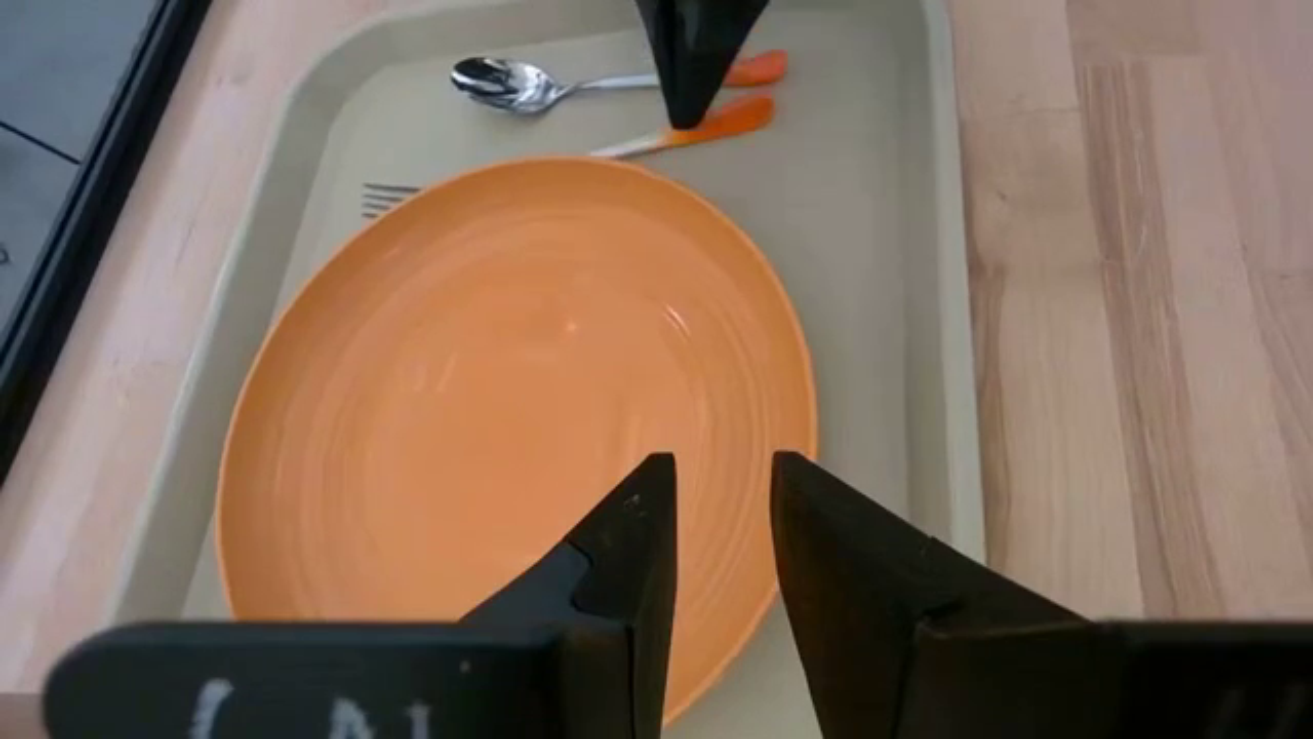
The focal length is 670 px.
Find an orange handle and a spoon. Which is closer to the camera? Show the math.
Orange handle: pixel (745, 113), depth ≈ 32.1 cm
Spoon: pixel (503, 83), depth ≈ 35.3 cm
Depths: 32.1 < 35.3
Closer: orange handle
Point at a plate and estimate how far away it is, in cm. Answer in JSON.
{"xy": [544, 331], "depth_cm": 30.4}
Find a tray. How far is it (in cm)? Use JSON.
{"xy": [836, 183], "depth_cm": 29.8}
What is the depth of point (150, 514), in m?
0.300
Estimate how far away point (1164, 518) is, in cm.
22.3
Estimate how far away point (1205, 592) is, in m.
0.213
